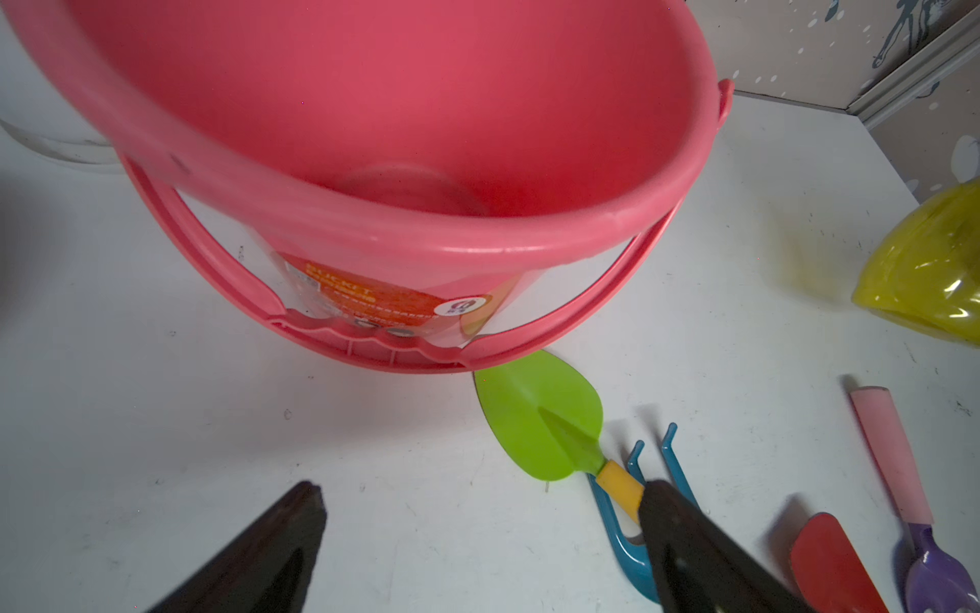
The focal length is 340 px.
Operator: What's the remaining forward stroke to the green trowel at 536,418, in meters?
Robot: 0.118 m
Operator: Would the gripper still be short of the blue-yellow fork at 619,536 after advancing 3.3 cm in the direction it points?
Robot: yes
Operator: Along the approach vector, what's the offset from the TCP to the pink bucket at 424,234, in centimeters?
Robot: 0.5 cm
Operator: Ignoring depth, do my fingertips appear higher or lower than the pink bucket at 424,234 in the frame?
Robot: lower
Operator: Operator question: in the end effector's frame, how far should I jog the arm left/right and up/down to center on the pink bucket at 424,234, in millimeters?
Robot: left by 12 mm / up by 68 mm
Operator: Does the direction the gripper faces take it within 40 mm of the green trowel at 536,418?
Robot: no
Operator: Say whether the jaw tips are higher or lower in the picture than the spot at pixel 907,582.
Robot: higher
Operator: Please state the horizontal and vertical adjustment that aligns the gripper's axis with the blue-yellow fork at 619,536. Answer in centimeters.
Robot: right by 8.9 cm / down by 14.3 cm
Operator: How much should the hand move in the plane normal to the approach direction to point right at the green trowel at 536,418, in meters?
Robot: right by 0.037 m / down by 0.091 m
